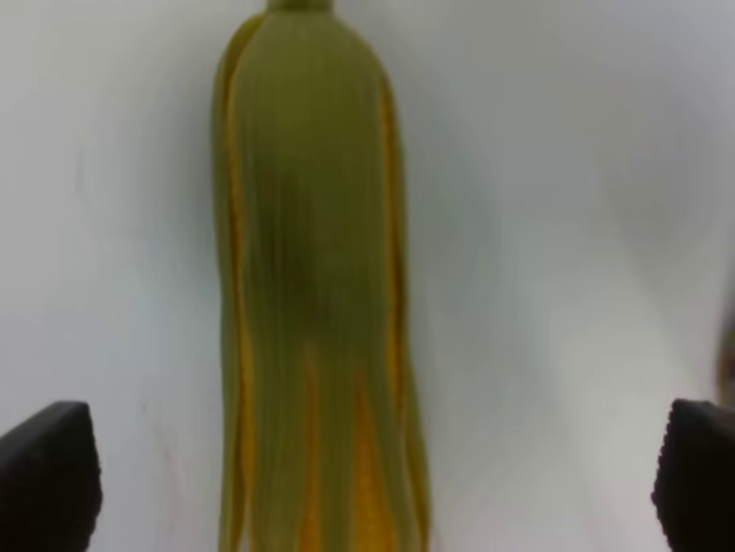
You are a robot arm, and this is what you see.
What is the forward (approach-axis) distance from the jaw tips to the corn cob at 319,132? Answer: 6.2 centimeters or so.
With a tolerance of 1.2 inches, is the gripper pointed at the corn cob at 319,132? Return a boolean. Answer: false
